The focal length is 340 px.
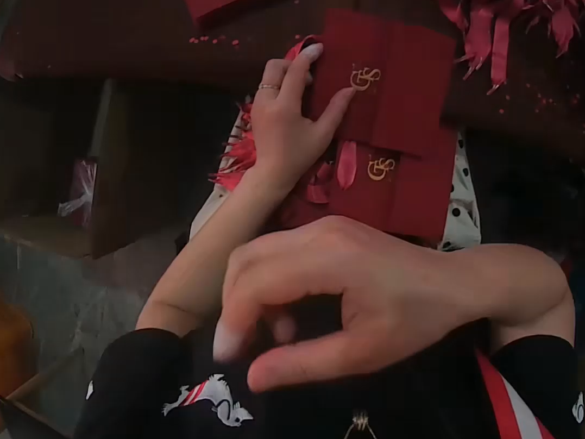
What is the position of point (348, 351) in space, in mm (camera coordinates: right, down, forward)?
(24, 59, 139)

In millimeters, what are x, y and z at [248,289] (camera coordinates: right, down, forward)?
(-20, 31, 145)

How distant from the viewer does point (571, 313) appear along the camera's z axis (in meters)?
0.23

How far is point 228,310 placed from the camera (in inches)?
5.93

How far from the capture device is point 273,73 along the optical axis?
1.017ft

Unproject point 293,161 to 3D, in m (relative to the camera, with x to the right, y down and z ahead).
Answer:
(0.001, -0.059, 0.337)

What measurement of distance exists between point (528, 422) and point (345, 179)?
29.1 cm

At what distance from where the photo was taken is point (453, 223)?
0.38 metres

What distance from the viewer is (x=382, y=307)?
5.43 inches

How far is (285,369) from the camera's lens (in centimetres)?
14.1

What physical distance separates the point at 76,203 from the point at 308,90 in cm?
52.3

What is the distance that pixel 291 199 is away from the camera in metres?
0.37

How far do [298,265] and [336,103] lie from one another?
0.758 feet

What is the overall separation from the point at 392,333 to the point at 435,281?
0.03 m

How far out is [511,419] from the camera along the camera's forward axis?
155 millimetres

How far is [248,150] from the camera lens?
1.365 feet
